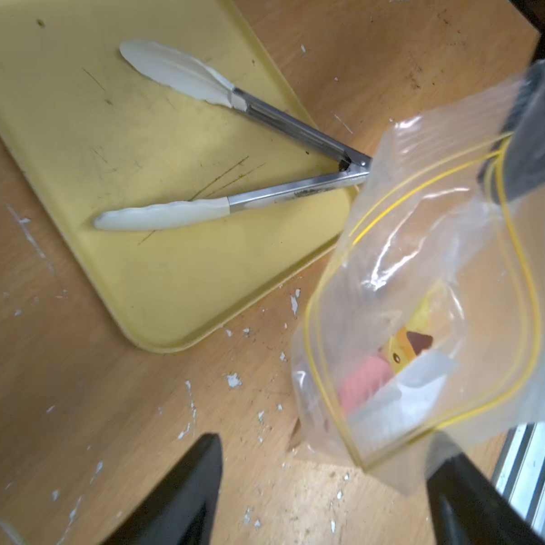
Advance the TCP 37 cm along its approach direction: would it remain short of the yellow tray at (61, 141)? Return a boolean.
false
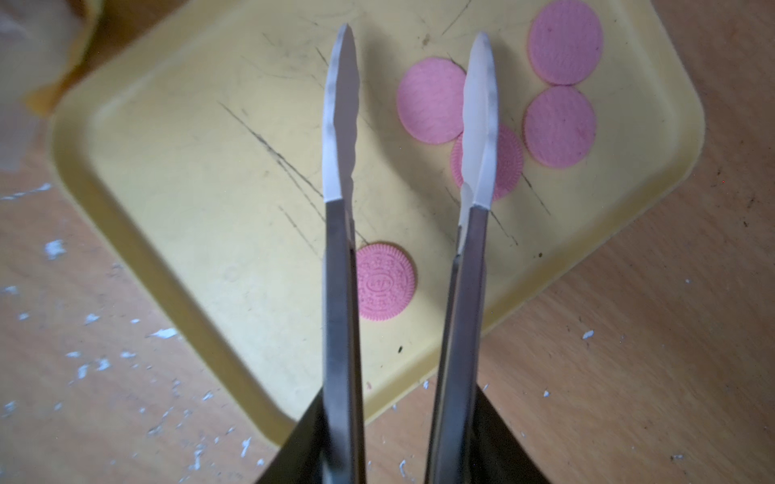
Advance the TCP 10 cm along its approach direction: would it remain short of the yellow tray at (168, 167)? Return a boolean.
false
